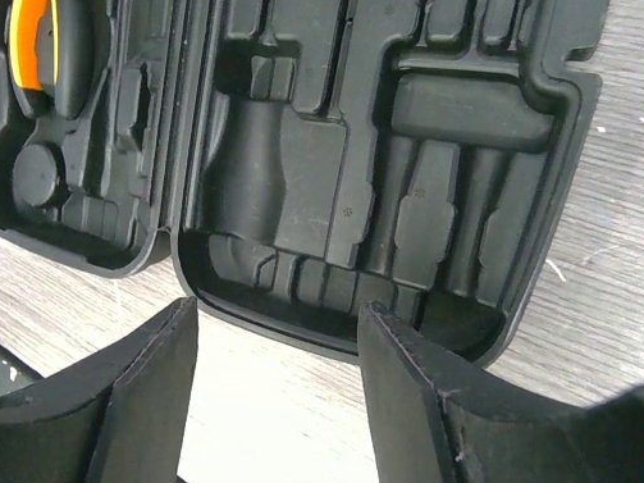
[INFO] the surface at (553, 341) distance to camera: 0.19 metres
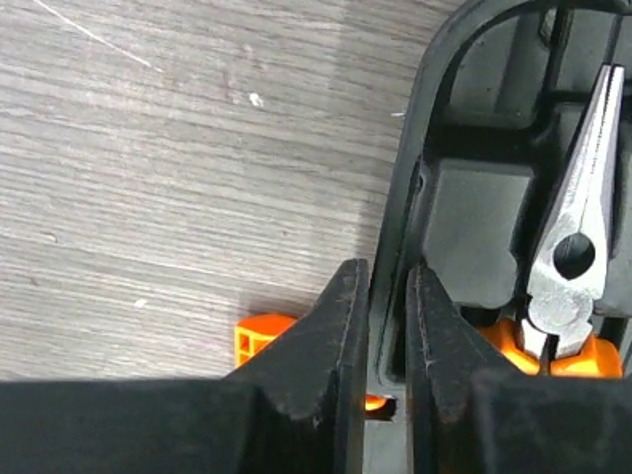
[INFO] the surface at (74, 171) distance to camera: 0.17 metres
